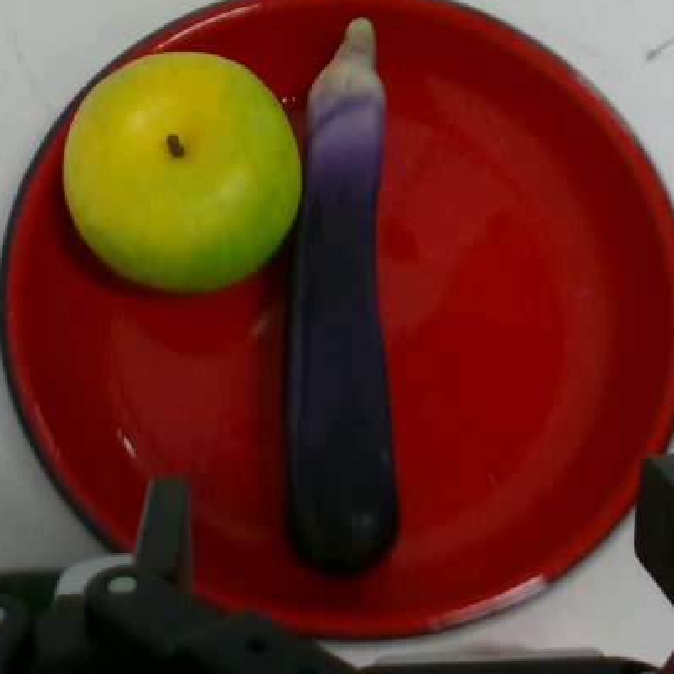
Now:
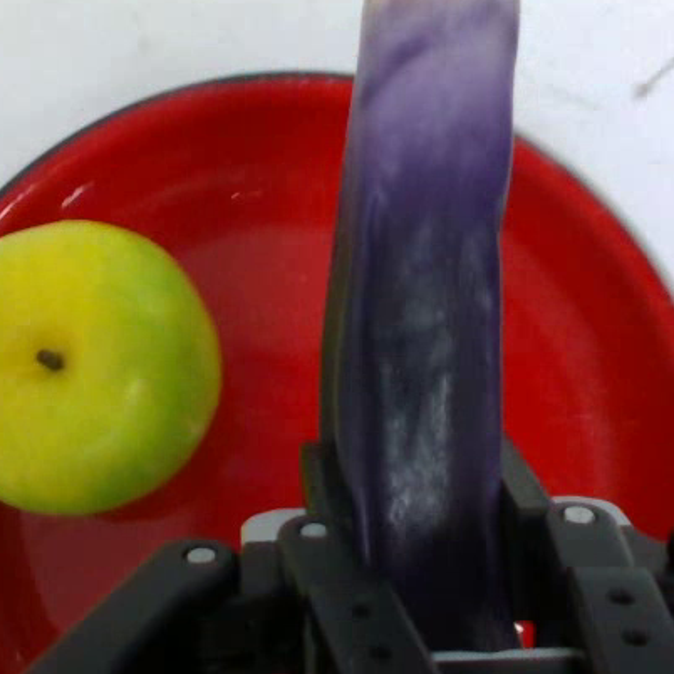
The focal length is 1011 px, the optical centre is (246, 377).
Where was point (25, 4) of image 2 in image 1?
out of view
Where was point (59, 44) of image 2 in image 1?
out of view
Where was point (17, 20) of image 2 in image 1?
out of view
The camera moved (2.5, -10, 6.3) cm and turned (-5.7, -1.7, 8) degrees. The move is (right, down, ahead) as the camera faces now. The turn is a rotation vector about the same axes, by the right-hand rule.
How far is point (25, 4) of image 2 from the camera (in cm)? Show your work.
In image 1: out of view, so can't triangulate
Depth ≈ 34.1 cm
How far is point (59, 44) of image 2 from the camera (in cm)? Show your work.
In image 1: out of view, so can't triangulate
Depth ≈ 33.8 cm
